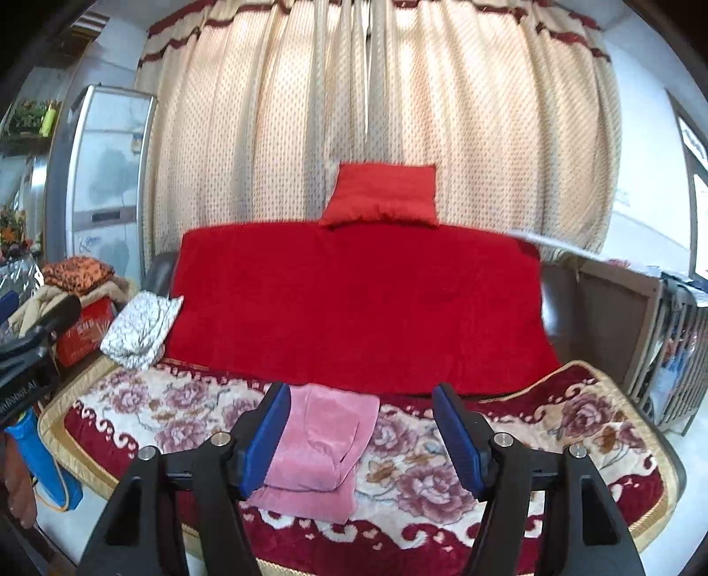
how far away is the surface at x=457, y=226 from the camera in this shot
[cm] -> 84.1
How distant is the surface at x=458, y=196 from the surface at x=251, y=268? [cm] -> 86.4
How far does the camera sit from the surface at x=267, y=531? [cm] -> 29.2
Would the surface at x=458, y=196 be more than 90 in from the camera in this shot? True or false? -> False
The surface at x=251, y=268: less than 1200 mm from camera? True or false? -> True
